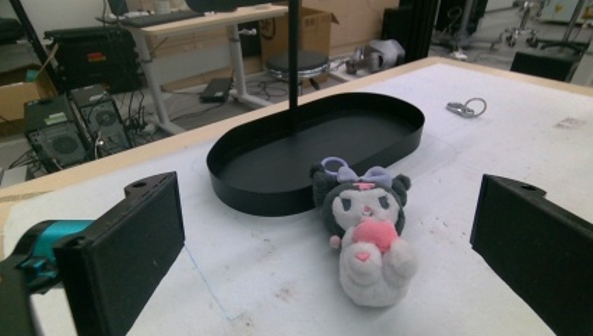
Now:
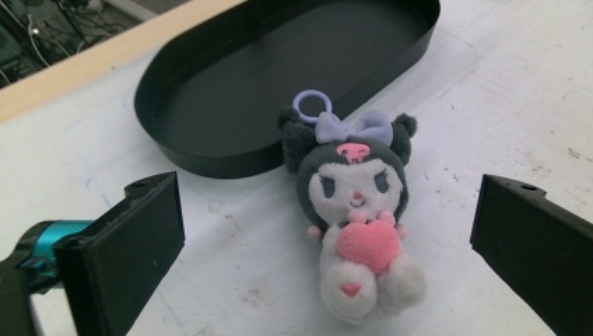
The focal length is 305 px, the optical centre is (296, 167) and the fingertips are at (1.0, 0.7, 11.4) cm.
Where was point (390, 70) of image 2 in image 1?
[390, 152]
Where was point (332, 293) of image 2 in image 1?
[349, 262]
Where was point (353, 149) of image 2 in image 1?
[363, 184]
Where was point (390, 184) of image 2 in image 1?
[390, 203]
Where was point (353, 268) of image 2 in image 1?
[364, 244]
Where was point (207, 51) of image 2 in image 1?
[256, 138]
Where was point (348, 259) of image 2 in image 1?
[361, 241]
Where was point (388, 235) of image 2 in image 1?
[389, 227]
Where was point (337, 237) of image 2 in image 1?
[353, 231]
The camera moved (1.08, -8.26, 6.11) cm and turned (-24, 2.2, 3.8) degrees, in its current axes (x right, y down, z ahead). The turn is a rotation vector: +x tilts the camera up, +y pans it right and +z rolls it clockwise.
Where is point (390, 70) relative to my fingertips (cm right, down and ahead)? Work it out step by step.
Same point in image 1: (390, 152)
Lens distortion: small
Without the rotation = (390, 152) rotated by (24, -2.2, -3.8) degrees = (382, 7)
Parallax in y = 7 - 70 = -63 px
Pixels from centre = 7 - 167 = -160 px
Depth = (focal length · move down - pixels from centre · move ahead) / parallax = (305 · (-8.26) - (-160) · 6.11) / (-63) = (-2519.3 - (-977.6)) / (-63) = -1541.7 / (-63) = 24.5 cm
Right of the camera = (x - centre x) · depth / focal length = (390 - 296) · 24.5 / 305 = 7.6 cm
Down from the camera = (y - centre y) · depth / focal length = (70 - 167) · 24.5 / 305 = -7.8 cm
Offset = (right, down, depth) - fingertips = (7.6, -7.8, 24.5) - (1.0, 0.7, 11.4) = (6.6, -8.5, 13.1) cm
Between the fingers? no
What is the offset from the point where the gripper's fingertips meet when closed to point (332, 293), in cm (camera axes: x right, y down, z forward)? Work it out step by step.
Same point in image 1: (349, 262)
Lens distortion: small
Without the rotation = (349, 262) rotated by (24, -2.2, -3.8) degrees = (337, 128)
Parallax in y = 128 - 293 = -165 px
Pixels from centre = 128 - 167 = -39 px
Depth = (focal length · move down - pixels from centre · move ahead) / parallax = (305 · (-8.26) - (-39) · 6.11) / (-165) = (-2519.3 - (-238.29)) / (-165) = -2281.01 / (-165) = 13.8 cm
Right of the camera = (x - centre x) · depth / focal length = (332 - 296) · 13.8 / 305 = 1.6 cm
Down from the camera = (y - centre y) · depth / focal length = (293 - 167) · 13.8 / 305 = 5.7 cm
Offset = (right, down, depth) - fingertips = (1.6, 5.7, 13.8) - (1.0, 0.7, 11.4) = (0.6, 5.0, 2.4) cm
Between the fingers? no
